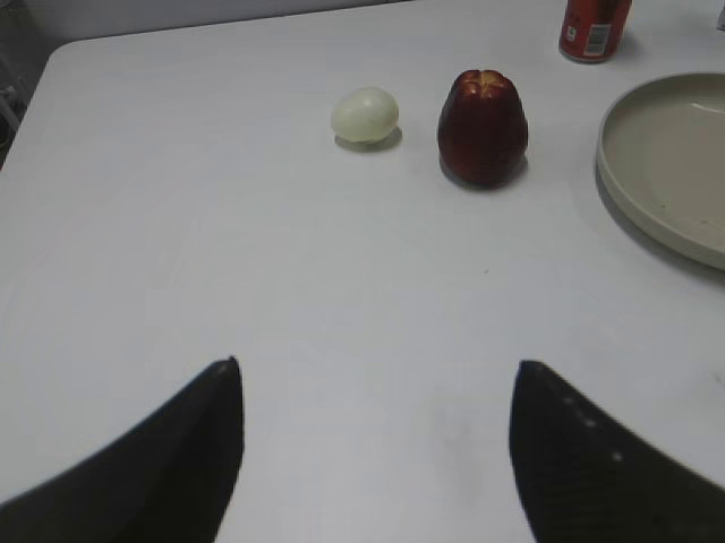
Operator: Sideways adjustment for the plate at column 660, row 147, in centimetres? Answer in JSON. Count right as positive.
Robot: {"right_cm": 22.3}
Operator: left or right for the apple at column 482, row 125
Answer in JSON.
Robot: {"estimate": "right"}
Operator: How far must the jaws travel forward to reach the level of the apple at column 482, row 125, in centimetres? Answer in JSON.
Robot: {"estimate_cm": 28.7}
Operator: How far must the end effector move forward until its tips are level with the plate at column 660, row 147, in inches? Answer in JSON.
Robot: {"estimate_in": 12.9}
